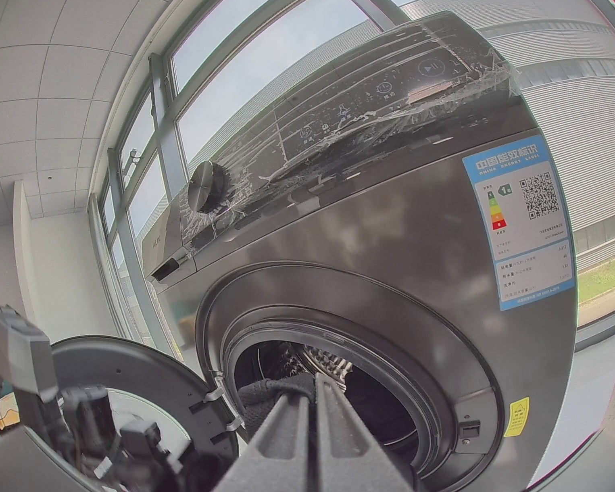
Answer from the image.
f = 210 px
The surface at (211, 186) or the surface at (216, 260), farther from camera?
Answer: The surface at (216, 260)
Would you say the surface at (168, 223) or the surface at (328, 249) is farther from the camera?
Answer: The surface at (168, 223)
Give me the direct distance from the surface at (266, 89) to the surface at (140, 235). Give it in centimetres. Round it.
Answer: 202 centimeters
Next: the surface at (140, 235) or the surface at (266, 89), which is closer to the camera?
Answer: The surface at (266, 89)
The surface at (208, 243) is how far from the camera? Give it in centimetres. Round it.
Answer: 24 centimeters
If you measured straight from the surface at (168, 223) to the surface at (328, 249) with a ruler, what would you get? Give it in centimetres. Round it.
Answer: 27 centimeters
